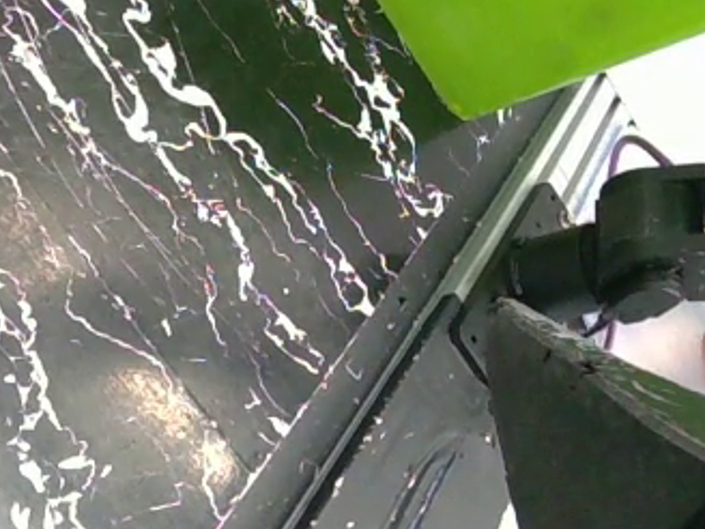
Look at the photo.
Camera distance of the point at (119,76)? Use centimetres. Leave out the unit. 43.4
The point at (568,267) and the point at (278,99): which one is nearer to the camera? point at (278,99)
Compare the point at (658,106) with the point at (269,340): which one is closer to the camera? point at (269,340)
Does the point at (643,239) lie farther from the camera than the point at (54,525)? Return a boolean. true
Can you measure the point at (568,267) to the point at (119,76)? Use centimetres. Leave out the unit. 33.8
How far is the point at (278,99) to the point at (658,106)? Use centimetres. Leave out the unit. 51.3
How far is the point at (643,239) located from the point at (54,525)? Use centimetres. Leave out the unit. 38.2
